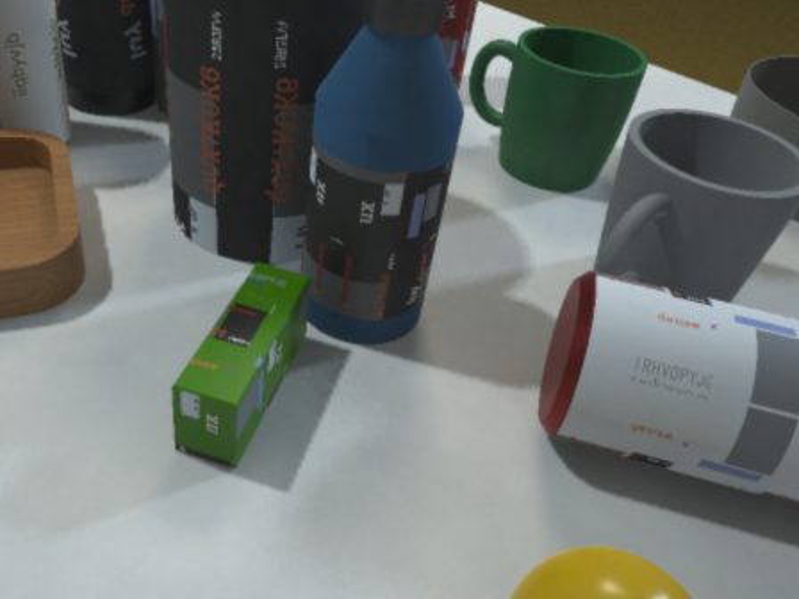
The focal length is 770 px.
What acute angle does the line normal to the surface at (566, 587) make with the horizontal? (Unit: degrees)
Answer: 53
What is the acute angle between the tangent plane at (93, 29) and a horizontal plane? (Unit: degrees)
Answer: 90
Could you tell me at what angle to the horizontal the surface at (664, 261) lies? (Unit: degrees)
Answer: 84
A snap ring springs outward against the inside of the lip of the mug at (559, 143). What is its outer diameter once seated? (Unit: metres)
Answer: 0.07
